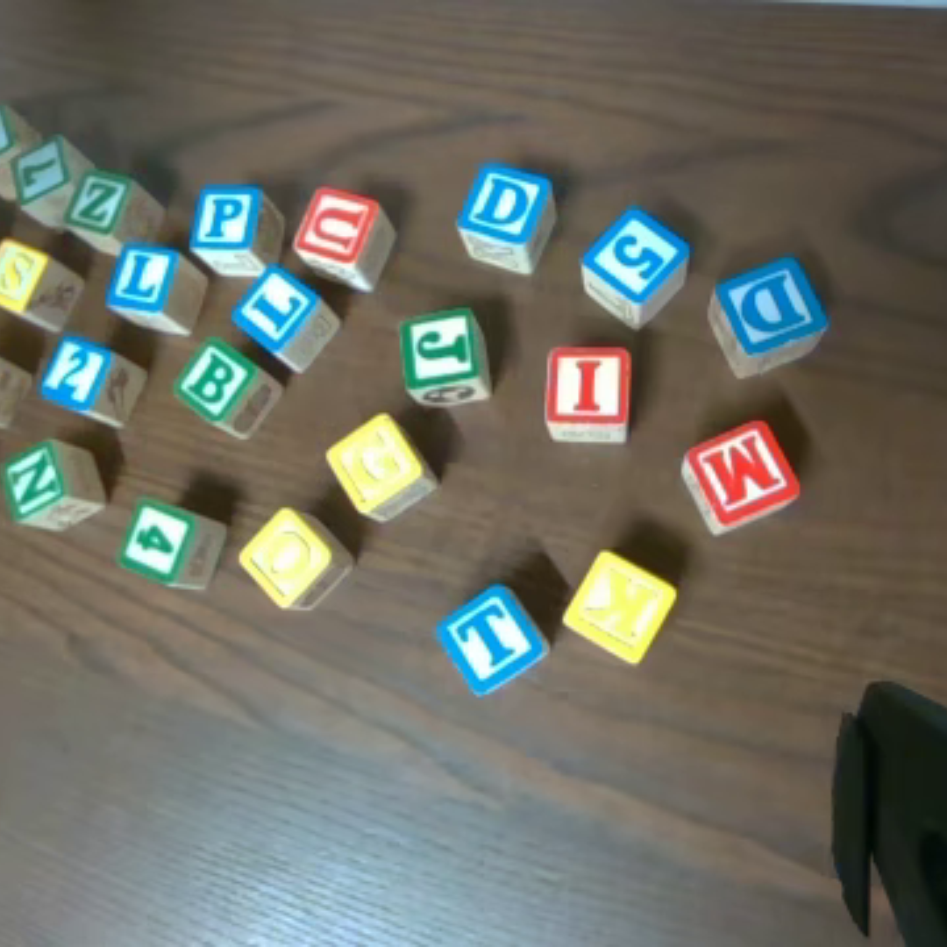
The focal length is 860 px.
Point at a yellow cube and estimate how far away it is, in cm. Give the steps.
Location: (385, 474)
Edge pixels: (355, 433), (406, 507)
Apparent span = √((406 − 355)² + (507 − 433)²) = 90 px
Physical span ≈ 3.5 cm
Distance = focal length × physical span / apparent span = 860 × 3.5 / 90 = 33.4 cm
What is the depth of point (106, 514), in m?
0.399
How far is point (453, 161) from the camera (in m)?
0.385
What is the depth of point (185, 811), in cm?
36.1
